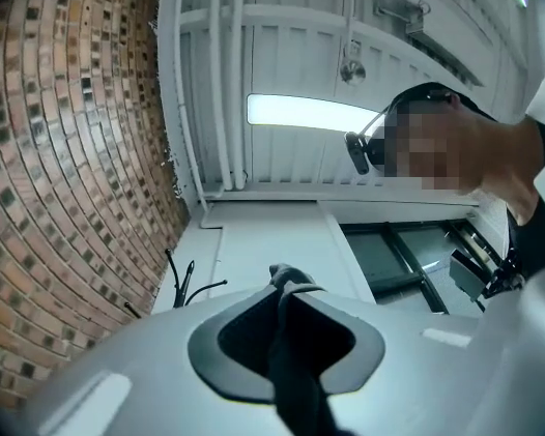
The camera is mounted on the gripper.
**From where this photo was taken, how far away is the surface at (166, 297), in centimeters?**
83.5 centimeters

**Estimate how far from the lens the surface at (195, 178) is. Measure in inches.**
47.6 inches

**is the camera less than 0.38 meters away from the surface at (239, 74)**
no

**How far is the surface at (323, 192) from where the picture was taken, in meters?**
1.620 meters

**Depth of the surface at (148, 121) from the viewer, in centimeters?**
70.5 centimeters

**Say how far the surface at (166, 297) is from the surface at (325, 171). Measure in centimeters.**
184.4 centimeters

